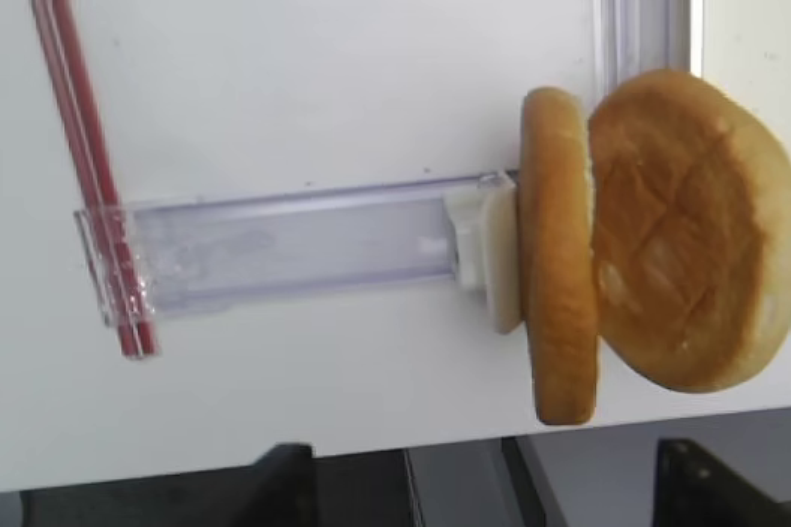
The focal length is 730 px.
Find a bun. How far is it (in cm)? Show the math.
Position in the image: (704, 228)
Edges: (698, 80), (706, 390)
Size in pixels = sqrt((706 - 698)^2 + (390 - 80)^2) = 310 px
True size: about 8.1 cm
Depth = focal length * true size / size in pixels = 730 * 8.1 / 310 = 19.1 cm
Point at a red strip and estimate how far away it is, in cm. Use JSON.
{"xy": [131, 336], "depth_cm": 25.0}
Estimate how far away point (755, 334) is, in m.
0.18
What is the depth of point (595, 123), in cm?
21.5
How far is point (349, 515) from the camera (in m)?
1.14
